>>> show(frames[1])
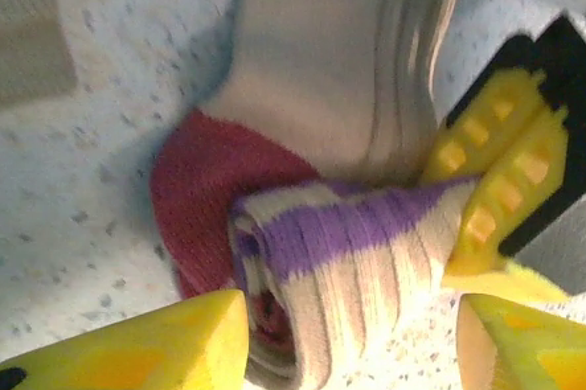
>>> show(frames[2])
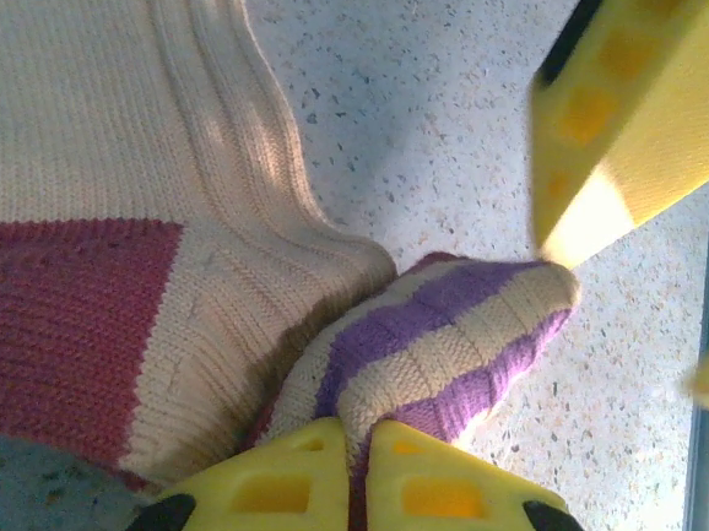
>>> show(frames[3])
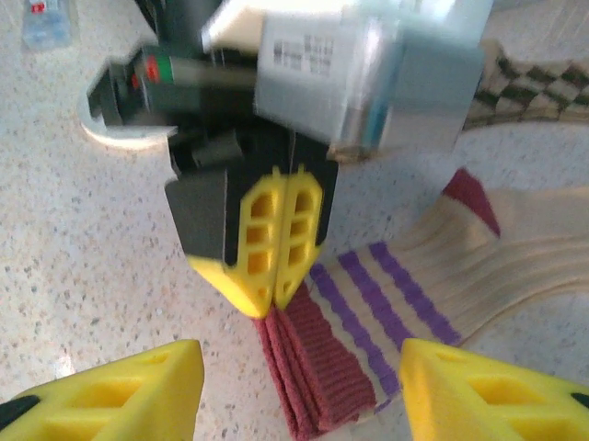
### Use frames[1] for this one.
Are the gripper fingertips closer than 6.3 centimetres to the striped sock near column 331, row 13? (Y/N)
N.

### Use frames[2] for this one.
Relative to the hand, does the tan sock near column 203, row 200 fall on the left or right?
Left, judging by the image.

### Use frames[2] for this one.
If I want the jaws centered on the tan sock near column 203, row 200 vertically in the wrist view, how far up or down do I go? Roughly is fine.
You need 4 centimetres up.

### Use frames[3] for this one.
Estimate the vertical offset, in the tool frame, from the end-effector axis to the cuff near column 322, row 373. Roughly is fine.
The cuff near column 322, row 373 is 6 centimetres down.

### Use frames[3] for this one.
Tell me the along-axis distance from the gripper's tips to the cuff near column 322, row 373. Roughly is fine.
The cuff near column 322, row 373 is 4 centimetres ahead.

